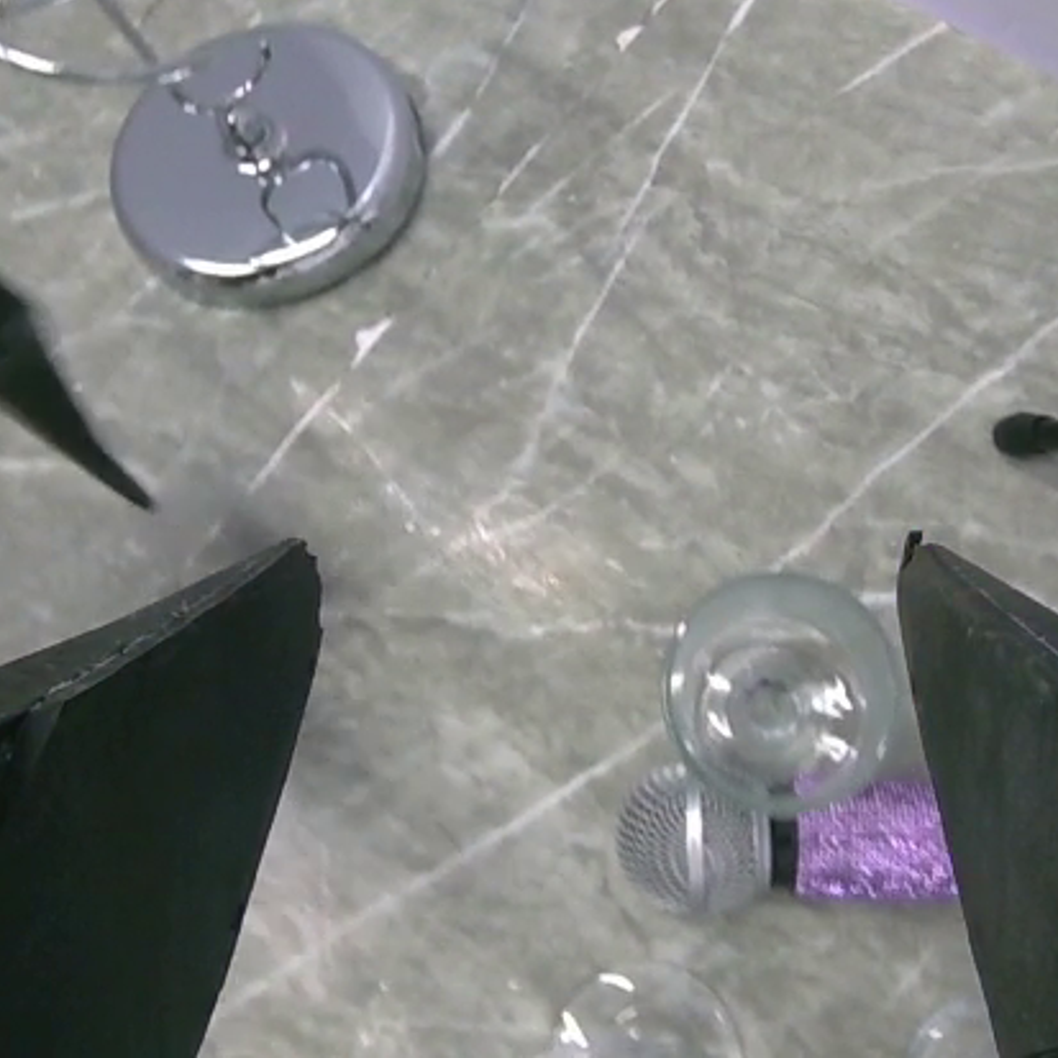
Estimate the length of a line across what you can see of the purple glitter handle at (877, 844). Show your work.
True span: about 3.6 cm
Edge pixels: (877, 785), (877, 900)
Span in the image = 900 - 785 = 115 px
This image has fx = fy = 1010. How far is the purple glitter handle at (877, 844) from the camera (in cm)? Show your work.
Depth = focal length * true span / span in the image = 1010 * 3.6 / 115 = 31.6 cm
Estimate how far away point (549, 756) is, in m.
0.390
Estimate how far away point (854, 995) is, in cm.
35.6
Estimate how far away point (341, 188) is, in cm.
46.0
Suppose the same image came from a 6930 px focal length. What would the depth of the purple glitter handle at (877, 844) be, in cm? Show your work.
Depth = focal length * true span / span in the image = 6930 * 3.6 / 115 = 216.9 cm
